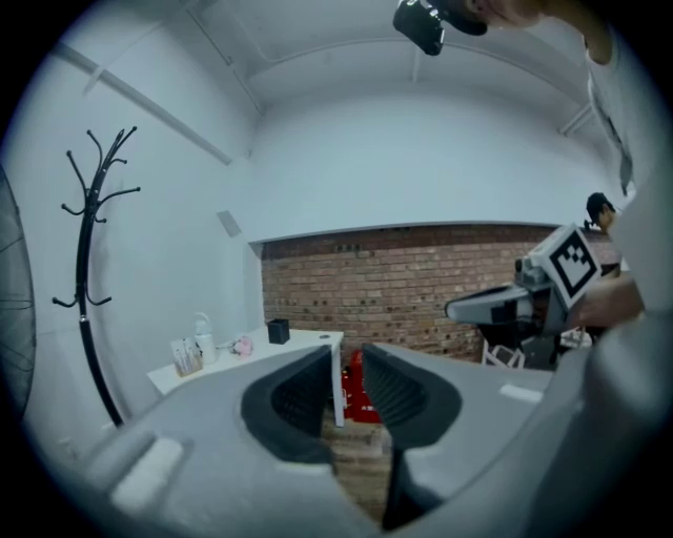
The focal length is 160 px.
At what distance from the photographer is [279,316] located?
123.3 cm

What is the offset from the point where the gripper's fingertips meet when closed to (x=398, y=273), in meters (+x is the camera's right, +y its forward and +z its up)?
(0.383, 0.950, -0.002)

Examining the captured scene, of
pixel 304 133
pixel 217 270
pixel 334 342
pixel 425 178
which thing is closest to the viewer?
pixel 334 342

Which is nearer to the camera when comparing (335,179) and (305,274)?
(335,179)

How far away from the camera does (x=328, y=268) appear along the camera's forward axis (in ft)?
3.83

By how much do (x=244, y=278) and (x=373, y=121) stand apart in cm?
162.2

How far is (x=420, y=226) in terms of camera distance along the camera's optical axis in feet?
3.42

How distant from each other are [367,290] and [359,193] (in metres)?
0.67

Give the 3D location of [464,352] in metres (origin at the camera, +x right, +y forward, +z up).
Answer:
(0.908, 0.911, -0.646)

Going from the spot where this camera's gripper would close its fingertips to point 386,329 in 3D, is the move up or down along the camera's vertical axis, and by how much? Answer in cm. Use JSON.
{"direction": "down", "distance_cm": 39.9}

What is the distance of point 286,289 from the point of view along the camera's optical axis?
4.038ft

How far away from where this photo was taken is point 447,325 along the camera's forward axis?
960 mm

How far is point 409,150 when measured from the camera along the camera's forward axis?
93.2 centimetres

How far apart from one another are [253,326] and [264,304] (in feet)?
0.69

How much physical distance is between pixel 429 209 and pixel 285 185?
41.34 inches

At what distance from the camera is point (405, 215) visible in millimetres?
927

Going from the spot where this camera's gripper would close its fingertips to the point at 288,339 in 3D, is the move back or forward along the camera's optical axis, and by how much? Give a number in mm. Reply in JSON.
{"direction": "forward", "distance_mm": 692}

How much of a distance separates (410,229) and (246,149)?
165.1cm

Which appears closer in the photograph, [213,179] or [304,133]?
[213,179]

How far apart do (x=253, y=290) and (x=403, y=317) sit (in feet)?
3.84

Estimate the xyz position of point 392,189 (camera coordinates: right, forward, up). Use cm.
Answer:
(33.3, 94.9, 49.8)

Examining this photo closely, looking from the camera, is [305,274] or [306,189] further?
[305,274]

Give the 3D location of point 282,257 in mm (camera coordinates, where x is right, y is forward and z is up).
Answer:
(-489, 1256, 64)

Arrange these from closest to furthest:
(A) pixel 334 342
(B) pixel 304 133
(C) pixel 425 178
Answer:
1. (A) pixel 334 342
2. (C) pixel 425 178
3. (B) pixel 304 133

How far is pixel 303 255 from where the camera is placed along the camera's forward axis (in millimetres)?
1216

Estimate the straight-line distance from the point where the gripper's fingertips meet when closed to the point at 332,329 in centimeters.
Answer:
110.9

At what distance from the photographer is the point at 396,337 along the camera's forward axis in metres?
1.03
